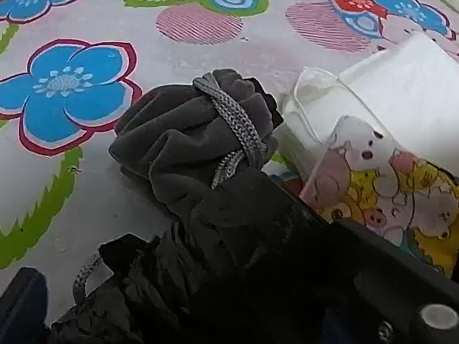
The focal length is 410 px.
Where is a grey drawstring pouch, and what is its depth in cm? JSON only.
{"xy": [198, 130], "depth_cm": 13.9}
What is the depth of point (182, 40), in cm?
22.9
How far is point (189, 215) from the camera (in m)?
0.104
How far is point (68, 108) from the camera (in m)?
0.192
